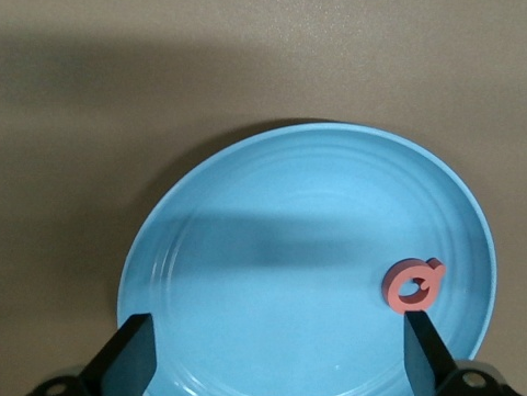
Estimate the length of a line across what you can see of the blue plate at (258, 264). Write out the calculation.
True size ~ 19.2 cm
Edges: (123, 273), (495, 273)
Size in pixels = 495 - 123 = 372 px
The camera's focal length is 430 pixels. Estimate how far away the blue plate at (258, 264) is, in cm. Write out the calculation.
Depth = focal length * true size / size in pixels = 430 * 19.2 / 372 = 22.2 cm
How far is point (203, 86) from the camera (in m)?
0.20
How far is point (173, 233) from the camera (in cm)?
20.8
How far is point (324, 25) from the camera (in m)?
0.21
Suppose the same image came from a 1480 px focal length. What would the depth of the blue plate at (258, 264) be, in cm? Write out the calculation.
Depth = focal length * true size / size in pixels = 1480 * 19.2 / 372 = 76.4 cm
